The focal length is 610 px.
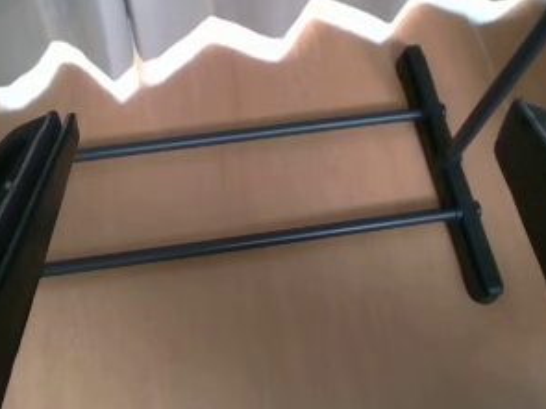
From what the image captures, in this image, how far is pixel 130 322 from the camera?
790 millimetres

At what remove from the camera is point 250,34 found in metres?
0.986

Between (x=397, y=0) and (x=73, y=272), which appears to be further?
(x=397, y=0)

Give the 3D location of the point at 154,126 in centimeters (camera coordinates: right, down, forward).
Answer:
(-18.3, -12.0, 91.2)

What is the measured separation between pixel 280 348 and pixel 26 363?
0.321 metres

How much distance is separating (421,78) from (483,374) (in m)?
0.439

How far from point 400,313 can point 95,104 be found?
54.6 cm

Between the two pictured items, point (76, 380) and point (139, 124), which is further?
point (139, 124)

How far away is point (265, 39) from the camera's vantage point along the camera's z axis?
38.99 inches

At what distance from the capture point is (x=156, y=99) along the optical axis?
93.3 cm

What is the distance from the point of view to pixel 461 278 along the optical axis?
0.845 meters

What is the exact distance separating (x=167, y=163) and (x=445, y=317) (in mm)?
441

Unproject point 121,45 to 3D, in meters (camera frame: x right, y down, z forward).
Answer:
(-0.230, -0.241, 0.883)

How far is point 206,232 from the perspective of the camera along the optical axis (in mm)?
847

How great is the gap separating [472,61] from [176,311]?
628mm

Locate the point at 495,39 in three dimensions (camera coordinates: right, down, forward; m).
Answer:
(0.378, -0.282, 1.027)

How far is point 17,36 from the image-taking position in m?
0.857

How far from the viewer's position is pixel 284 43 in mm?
994

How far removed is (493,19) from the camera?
41.09 inches

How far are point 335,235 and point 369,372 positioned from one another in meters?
0.184
